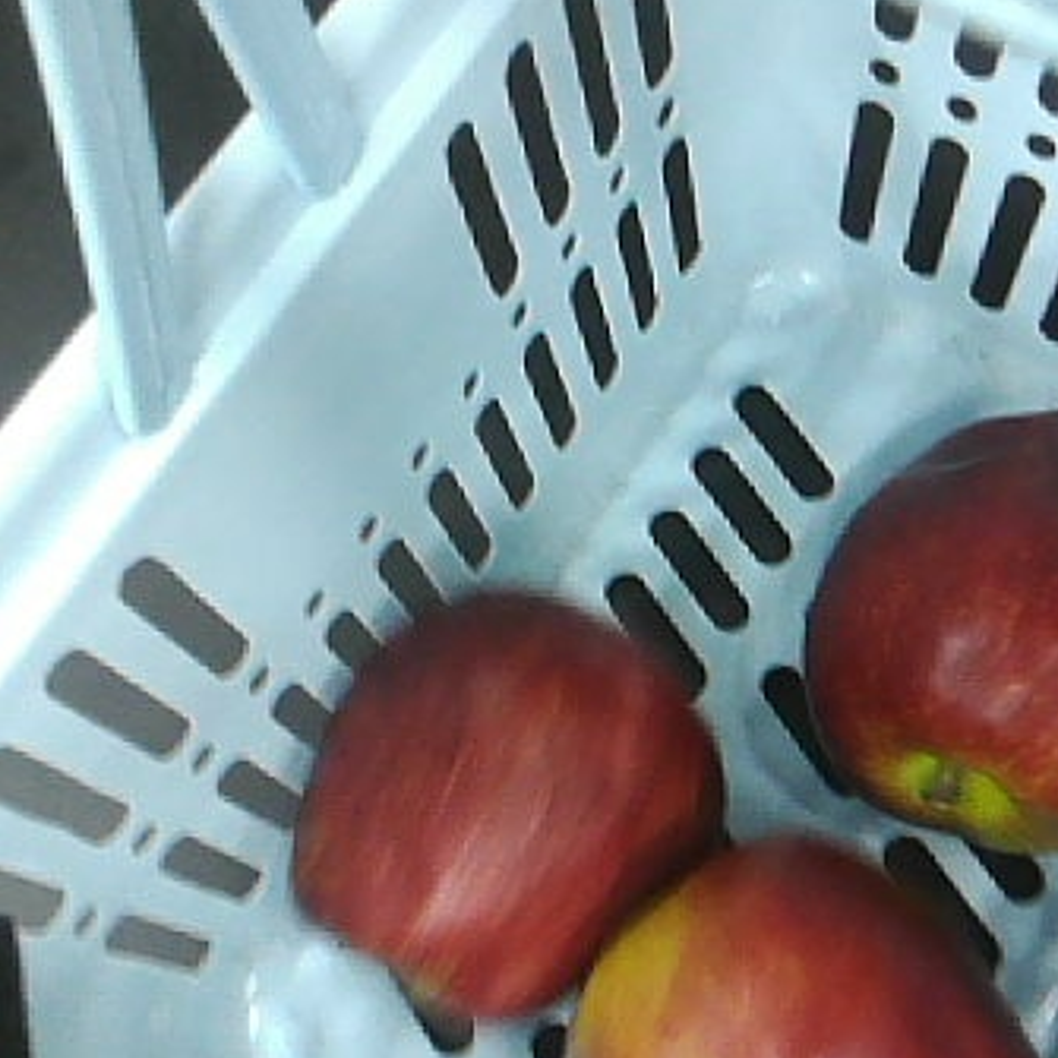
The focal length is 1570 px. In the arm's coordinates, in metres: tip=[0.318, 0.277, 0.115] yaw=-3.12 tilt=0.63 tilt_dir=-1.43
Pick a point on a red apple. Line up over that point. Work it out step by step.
Red apple: at (516, 781)
Spot straight below the gripper: (651, 1039)
Gap right in the image ~ -0.024 m
Gap up in the image ~ 0.043 m
Image right, in the arm's axes = (cos(yaw), sin(yaw)) = (cos(-3.12), sin(-3.12)) = (-1.000, -0.022)
Image up, in the arm's axes = (-sin(yaw), cos(yaw)) = (0.022, -1.000)
Move = gap right * image right + gap up * image up = -0.024 * (-1.000, -0.022) + 0.043 * (0.022, -1.000) = (0.025, -0.042) m
Target = tip + move = (0.318, 0.277) + (0.025, -0.042) = (0.343, 0.235) m
Length of the move = sqrt(0.025**2 + (-0.042)**2) = 0.049 m
Lined up before moving (within 0.02 m)? 0.049 >= 0.02, so no
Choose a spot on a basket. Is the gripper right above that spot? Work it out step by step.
Basket: at (705, 216)
Spot straight below the gripper: (651, 1039)
Gap right in the image ~ 0.008 m
Gap up in the image ~ 0.158 m
Image right, in the arm's axes = (cos(yaw), sin(yaw)) = (cos(-3.12), sin(-3.12)) = (-1.000, -0.022)
Image up, in the arm's axes = (-sin(yaw), cos(yaw)) = (0.022, -1.000)
Move = gap right * image right + gap up * image up = 0.008 * (-1.000, -0.022) + 0.158 * (0.022, -1.000) = (-0.005, -0.158) m
Target = tip + move = (0.318, 0.277) + (-0.005, -0.158) = (0.313, 0.119) m
Length of the move = sqrt((-0.005)**2 + (-0.158)**2) = 0.158 m
Lined up (within 0.02 m)? 0.158 >= 0.02, so no
